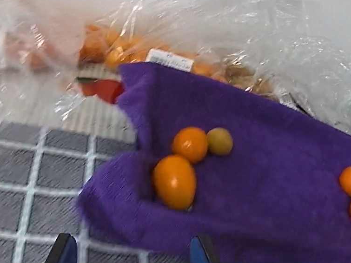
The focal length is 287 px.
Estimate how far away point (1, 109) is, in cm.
23.2
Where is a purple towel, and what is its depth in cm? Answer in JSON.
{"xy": [268, 180], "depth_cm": 26.3}
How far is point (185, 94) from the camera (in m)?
0.309
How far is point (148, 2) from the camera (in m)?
0.330
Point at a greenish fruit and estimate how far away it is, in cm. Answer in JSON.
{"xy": [219, 141], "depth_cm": 25.8}
